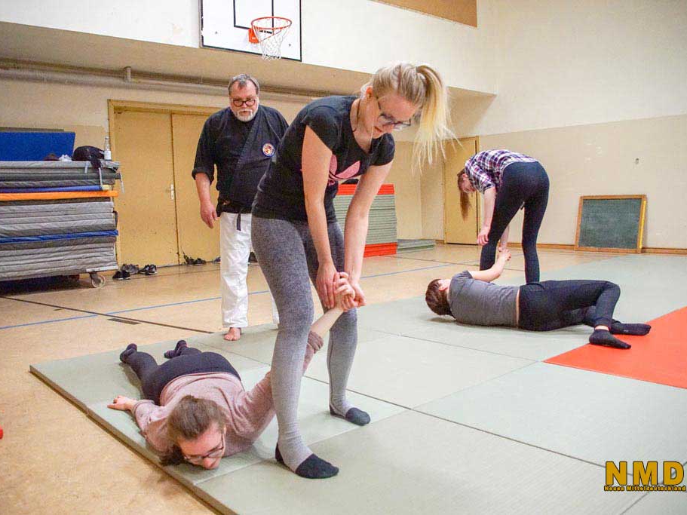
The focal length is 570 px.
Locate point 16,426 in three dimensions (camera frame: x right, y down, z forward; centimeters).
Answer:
(-128, 66, 219)

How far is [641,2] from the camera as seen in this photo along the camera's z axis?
764cm

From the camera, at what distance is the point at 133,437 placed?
201 cm

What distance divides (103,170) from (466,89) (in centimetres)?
568

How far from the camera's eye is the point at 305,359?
6.00 feet

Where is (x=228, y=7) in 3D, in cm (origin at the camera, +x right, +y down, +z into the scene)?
(-123, -268, 603)

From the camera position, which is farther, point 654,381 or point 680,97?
point 680,97

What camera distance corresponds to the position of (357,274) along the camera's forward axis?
1929mm

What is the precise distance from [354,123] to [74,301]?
422 centimetres

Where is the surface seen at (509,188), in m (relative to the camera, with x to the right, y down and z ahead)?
(1.11, -0.46, 3.82)

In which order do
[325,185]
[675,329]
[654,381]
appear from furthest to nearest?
[675,329] > [654,381] > [325,185]

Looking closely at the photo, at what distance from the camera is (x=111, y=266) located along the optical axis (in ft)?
19.1

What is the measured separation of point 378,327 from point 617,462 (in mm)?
2022

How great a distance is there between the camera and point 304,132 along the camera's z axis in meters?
1.72

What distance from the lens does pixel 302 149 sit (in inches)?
68.1

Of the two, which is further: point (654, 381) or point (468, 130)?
point (468, 130)

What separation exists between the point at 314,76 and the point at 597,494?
693cm

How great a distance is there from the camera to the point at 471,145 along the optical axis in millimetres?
9883

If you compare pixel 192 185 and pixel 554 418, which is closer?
pixel 554 418

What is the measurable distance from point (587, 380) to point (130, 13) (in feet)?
17.0

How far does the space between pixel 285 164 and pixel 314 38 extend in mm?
5578

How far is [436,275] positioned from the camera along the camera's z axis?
623cm

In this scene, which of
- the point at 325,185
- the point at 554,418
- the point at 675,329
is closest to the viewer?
the point at 325,185
